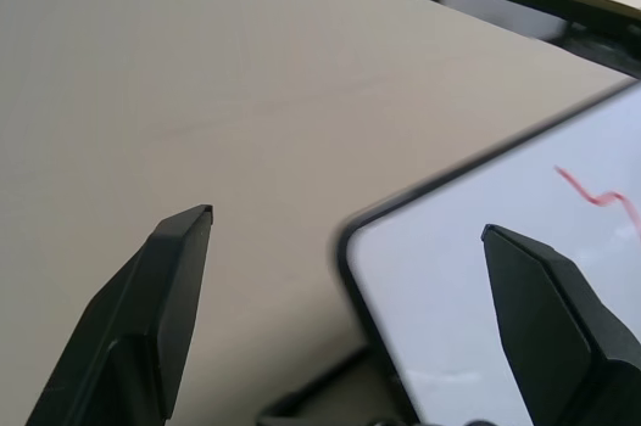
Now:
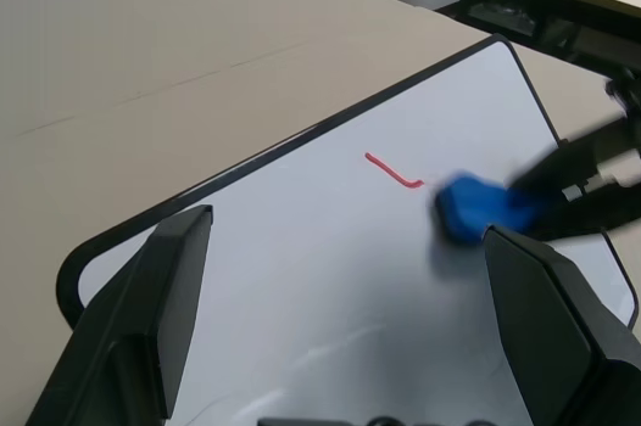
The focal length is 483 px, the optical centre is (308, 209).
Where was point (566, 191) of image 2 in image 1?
out of view
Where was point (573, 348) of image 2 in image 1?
on the gripper
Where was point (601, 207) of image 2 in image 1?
out of view
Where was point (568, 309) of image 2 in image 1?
on the gripper
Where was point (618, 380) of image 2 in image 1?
on the gripper
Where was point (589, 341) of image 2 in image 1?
on the gripper
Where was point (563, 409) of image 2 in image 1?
on the gripper
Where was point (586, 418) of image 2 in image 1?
on the gripper
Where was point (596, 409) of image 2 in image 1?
on the gripper
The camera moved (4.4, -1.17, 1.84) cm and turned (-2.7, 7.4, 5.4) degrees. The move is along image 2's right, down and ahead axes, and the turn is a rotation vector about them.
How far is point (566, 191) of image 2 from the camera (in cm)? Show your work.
Same point in image 1: out of view, so can't triangulate
Depth by eye ≈ 22.8 cm
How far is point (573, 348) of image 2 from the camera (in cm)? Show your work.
Same point in image 1: it moves with the camera, so can't triangulate
Depth by eye ≈ 8.5 cm
